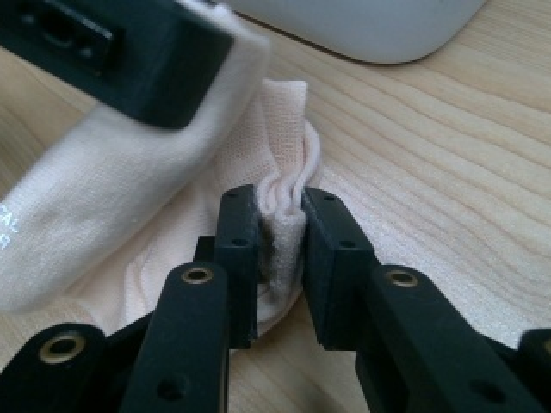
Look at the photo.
Prompt: Point (279, 231) — depth? Answer in a sentence.
Response: Point (279, 231) is at a depth of 9.3 cm.

Prompt: From where this photo was taken, how far away is point (346, 33)? Answer in a sentence.
Response: In camera coordinates, point (346, 33) has a depth of 14.1 cm.

Prompt: Please give distance of point (309, 351) from point (45, 104). Answer in a sentence.
Response: A string stretched from point (309, 351) to point (45, 104) would measure 15.1 cm.

Prompt: Point (350, 71) and point (238, 109): distance? Answer in a sentence.
Response: The distance of point (350, 71) from point (238, 109) is about 8.3 cm.

Prompt: Need to know if point (350, 71) is further from the camera than point (309, 351). Write 1 for yes and 0 for no.
Response: 1

Prompt: From the camera, how far is point (238, 109)? Answer in a sentence.
Response: The z-distance from the camera to point (238, 109) is 8.4 cm.

Prompt: In the actual world, point (90, 104) is how far from point (279, 231)? Answer in a sentence.
Response: Going straight from point (90, 104) to point (279, 231) covers 11.4 cm.

Prompt: How far away does point (45, 104) sit from the point where this was shot? Answer in a sentence.
Response: In camera coordinates, point (45, 104) has a depth of 15.8 cm.

